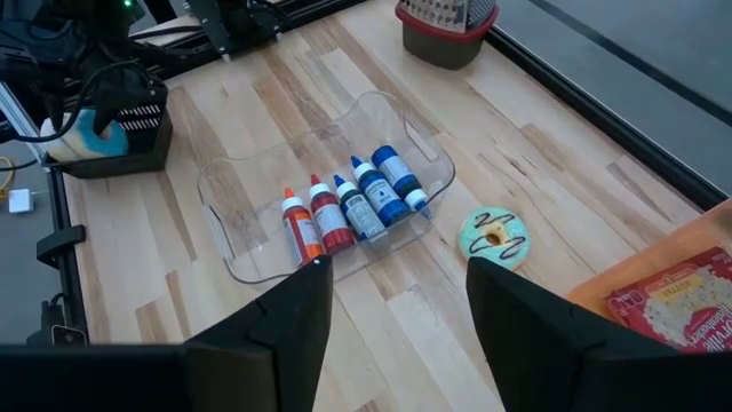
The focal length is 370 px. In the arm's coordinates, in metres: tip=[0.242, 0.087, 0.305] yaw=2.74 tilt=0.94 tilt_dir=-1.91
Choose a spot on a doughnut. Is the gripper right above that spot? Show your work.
Doughnut: at (494, 239)
Spot straight below the gripper: (406, 395)
Offset right in the image ≈ 0.116 m
Offset up in the image ≈ 0.164 m
Image right, in the arm's axes = (cos(yaw), sin(yaw)) = (cos(2.74), sin(2.74)) = (-0.920, 0.391)
Image up, in the arm's axes = (-sin(yaw), cos(yaw)) = (-0.391, -0.920)
Move = offset right × image right + offset up × image up = 0.116 × (-0.920, 0.391) + 0.164 × (-0.391, -0.920) = (-0.171, -0.106) m
New position = tip + move = (0.242, 0.087) + (-0.171, -0.106) = (0.071, -0.019) m
Length of the move = √((-0.171)² + (-0.106)²) = 0.201 m
Lined up (within 0.02 m)? 0.201 ≥ 0.02, so no
